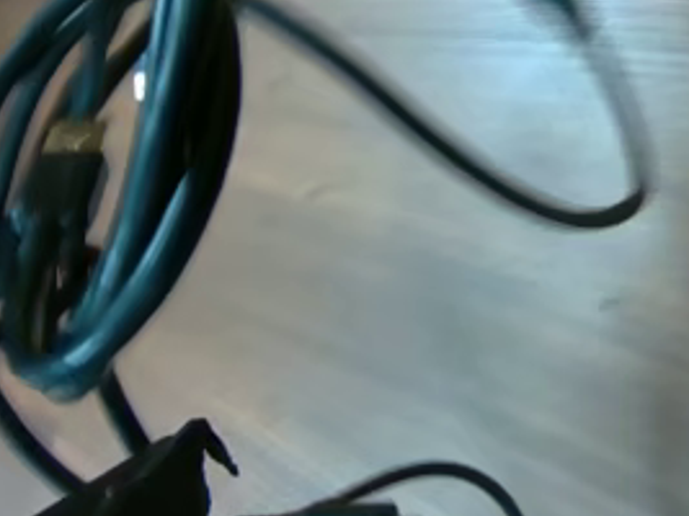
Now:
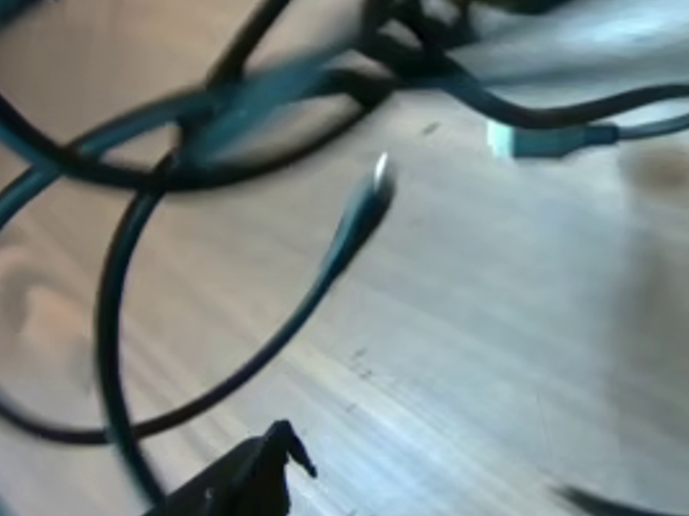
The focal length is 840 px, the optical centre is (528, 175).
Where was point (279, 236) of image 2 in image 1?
[203, 296]
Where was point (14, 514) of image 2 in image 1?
out of view
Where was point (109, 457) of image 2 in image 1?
out of view
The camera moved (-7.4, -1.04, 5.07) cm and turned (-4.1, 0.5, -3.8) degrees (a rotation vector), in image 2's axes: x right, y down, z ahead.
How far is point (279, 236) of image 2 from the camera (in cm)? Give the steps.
In image 1: (203, 296)
Lens distortion: small
Corrected for the turn = (203, 296) rotated by (4.1, -0.5, 3.8) degrees = (191, 214)
Shift in x = 191 - 279 = -88 px
Pixels from centre = 191 - 528 = -337 px
Depth = (focal length * move right - pixels from centre * move ahead) / shift = (840 * (-7.4) - (-337) * 5.07) / (-88) = (-6216 - (-1708.59)) / (-88) = -4507.41 / (-88) = 51.2 cm
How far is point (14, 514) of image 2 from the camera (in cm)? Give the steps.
In image 1: out of view, so can't triangulate
Depth ~ 68.7 cm
